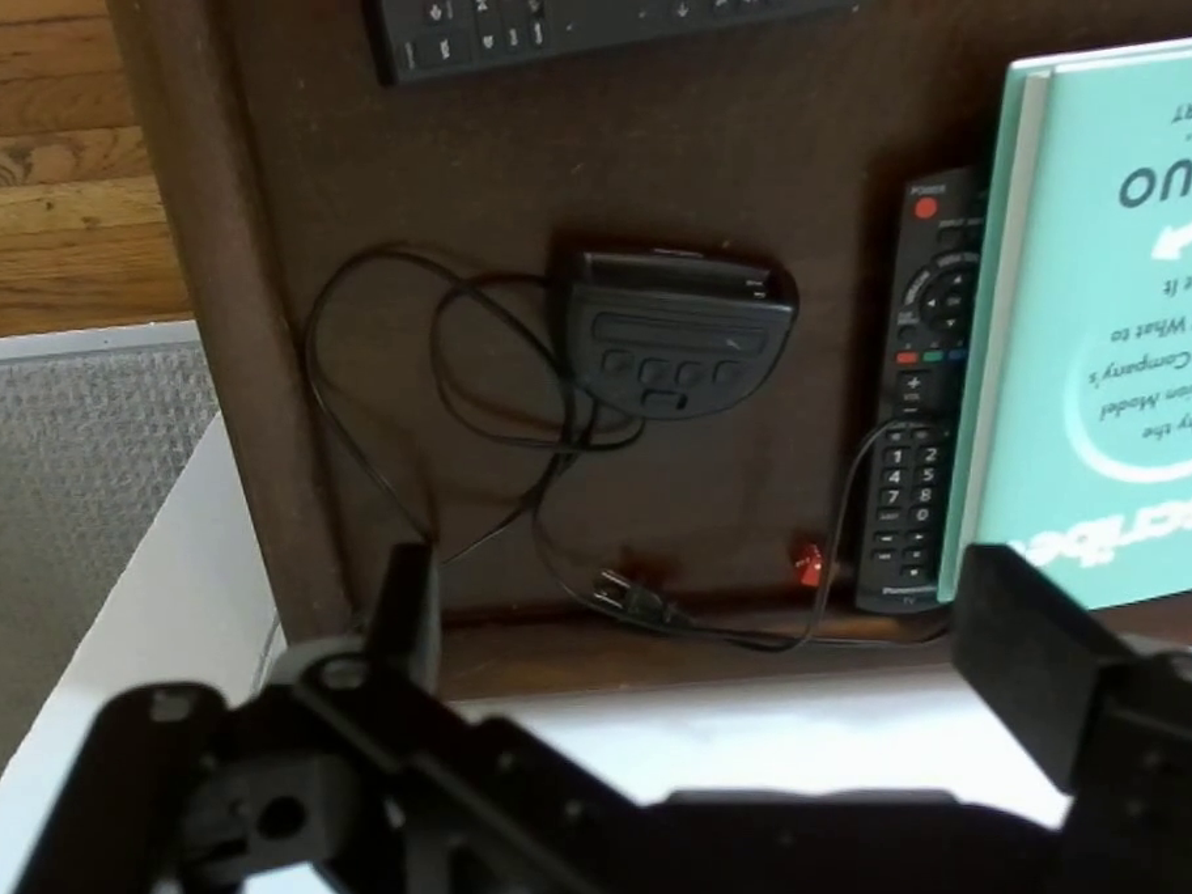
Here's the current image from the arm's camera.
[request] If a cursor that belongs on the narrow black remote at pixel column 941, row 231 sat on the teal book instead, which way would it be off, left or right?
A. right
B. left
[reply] A
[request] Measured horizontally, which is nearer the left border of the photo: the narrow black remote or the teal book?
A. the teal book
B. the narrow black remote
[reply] B
